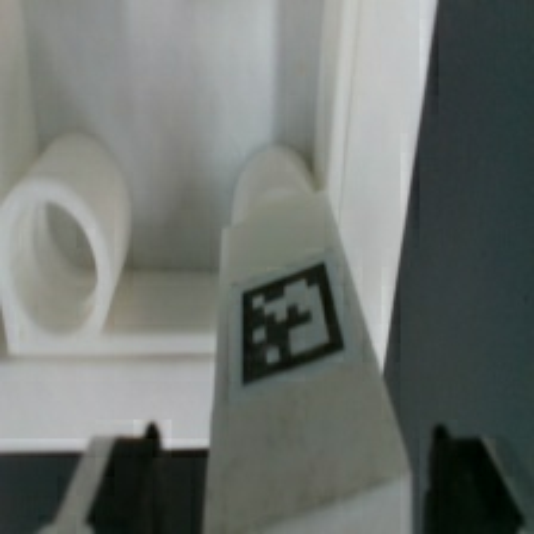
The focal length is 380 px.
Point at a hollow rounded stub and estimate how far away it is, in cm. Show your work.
Location: (277, 172)
Edges: (234, 193), (304, 164)
Apparent span = sqrt((304 - 234)^2 + (193 - 164)^2) = 76 px
True span ≈ 2.5 cm
Depth = focal length * true span / apparent span = 380 * 2.5 / 76 = 12.5 cm
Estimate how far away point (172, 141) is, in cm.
13.2
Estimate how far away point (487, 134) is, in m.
0.14
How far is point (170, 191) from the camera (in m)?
0.14
